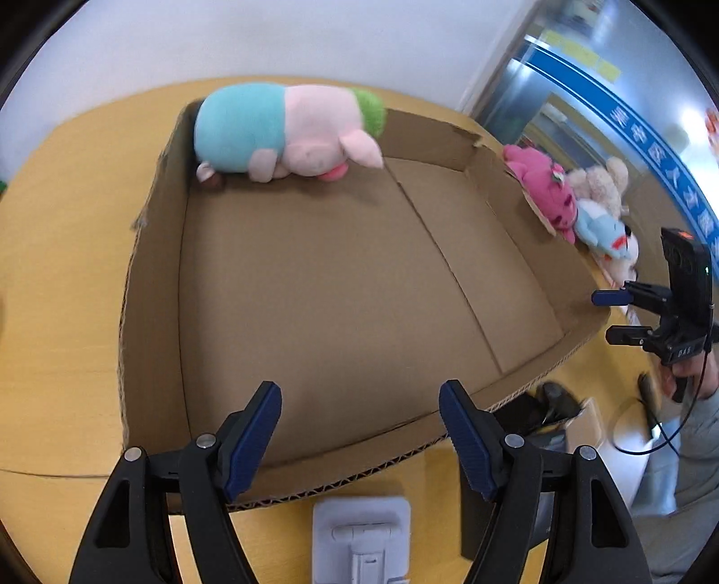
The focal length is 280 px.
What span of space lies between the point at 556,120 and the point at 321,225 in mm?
920

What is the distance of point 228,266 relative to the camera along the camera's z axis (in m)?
0.200

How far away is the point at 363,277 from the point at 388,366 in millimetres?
79

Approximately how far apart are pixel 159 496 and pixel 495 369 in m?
0.258

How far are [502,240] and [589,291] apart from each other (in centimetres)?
14.4

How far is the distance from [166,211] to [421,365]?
0.226 metres

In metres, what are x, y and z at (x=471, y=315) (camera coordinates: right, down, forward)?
(0.108, 0.005, 0.254)

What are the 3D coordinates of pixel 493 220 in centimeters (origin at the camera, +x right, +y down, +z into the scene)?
(19.9, -13.4, 36.5)

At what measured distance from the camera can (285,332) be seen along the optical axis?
7.49 inches

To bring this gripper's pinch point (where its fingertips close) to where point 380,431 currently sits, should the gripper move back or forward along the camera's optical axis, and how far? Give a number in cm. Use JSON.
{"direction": "forward", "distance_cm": 4.6}

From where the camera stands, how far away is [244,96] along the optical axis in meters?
0.156

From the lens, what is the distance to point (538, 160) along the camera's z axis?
0.450 m

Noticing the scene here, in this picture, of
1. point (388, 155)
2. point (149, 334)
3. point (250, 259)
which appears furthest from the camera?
point (388, 155)

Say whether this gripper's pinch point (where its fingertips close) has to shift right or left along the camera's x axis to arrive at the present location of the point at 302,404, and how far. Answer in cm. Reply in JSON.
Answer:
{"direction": "left", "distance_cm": 3.7}

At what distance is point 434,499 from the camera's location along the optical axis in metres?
0.163

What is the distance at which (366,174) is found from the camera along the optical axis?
319 mm

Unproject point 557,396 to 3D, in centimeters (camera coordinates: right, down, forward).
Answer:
(21.2, 9.3, 23.1)

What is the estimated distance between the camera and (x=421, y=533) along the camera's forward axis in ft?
0.482

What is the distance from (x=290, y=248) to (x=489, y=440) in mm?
205

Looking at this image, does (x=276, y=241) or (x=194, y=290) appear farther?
(x=276, y=241)

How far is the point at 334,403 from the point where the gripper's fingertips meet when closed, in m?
0.056

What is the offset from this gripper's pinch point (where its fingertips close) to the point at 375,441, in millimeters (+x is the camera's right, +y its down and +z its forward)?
(9, 47, 27)

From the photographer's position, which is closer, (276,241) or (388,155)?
(276,241)

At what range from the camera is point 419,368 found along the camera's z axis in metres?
0.209

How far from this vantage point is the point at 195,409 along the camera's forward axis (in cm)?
14.5

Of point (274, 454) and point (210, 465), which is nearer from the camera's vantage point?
point (210, 465)

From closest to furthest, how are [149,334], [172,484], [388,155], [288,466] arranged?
[172,484]
[149,334]
[288,466]
[388,155]
